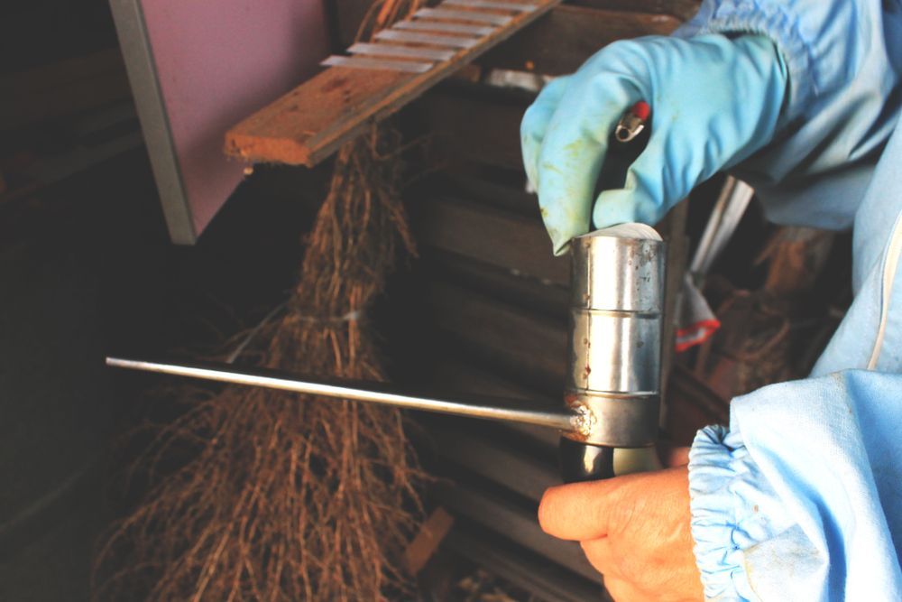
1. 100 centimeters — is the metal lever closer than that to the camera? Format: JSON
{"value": true}
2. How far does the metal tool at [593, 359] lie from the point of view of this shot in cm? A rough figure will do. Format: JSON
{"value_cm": 53}
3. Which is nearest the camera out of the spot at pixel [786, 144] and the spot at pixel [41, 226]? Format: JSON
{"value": "spot at pixel [786, 144]"}
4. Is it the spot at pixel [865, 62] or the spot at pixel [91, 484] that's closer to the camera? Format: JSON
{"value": "spot at pixel [865, 62]"}
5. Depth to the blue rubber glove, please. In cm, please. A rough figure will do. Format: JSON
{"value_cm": 58}
